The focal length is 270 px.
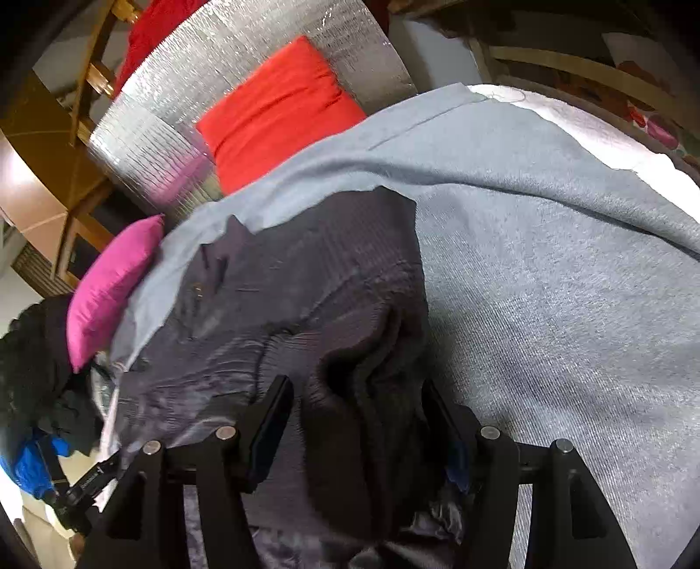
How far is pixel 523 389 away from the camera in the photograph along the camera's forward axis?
0.343 ft

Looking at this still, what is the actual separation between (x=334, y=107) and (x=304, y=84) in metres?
0.110

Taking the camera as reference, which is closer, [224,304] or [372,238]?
[372,238]

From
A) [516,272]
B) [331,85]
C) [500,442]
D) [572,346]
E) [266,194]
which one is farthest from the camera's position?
[331,85]

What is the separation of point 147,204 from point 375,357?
1113mm

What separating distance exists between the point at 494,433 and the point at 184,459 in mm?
100

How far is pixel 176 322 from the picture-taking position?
1.044ft

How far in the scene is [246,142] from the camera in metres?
0.524

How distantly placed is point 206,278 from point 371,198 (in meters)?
0.254

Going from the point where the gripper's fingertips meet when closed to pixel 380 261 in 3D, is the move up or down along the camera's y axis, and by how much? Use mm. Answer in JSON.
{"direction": "up", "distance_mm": 60}

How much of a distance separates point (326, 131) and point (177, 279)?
0.427m

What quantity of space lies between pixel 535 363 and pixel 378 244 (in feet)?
0.340

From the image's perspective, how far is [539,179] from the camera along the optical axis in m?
0.142

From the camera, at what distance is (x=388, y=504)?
2.92 inches

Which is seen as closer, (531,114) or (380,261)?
(380,261)

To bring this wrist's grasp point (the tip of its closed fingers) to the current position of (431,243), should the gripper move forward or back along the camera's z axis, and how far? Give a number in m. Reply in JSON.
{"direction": "forward", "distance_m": 0.048}

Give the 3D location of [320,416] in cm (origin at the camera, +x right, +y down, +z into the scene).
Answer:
(-1.3, 4.3, 10.0)

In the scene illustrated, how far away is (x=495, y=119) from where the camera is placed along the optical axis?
0.715 ft

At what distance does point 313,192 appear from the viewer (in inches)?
11.76

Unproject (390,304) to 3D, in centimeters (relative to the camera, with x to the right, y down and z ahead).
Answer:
(1.6, -0.1, 11.6)

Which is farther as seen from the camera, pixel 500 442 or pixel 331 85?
pixel 331 85

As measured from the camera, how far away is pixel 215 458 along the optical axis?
61 millimetres

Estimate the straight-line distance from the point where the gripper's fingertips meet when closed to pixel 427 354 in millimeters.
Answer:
40

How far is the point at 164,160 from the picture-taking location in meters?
0.646

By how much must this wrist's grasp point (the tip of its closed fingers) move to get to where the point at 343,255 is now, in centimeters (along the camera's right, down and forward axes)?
(-0.7, -6.6, 2.4)

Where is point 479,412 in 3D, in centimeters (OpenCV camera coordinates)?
(5.9, 4.9, 11.0)

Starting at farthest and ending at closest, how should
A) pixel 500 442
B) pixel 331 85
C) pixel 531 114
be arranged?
pixel 331 85 > pixel 531 114 > pixel 500 442
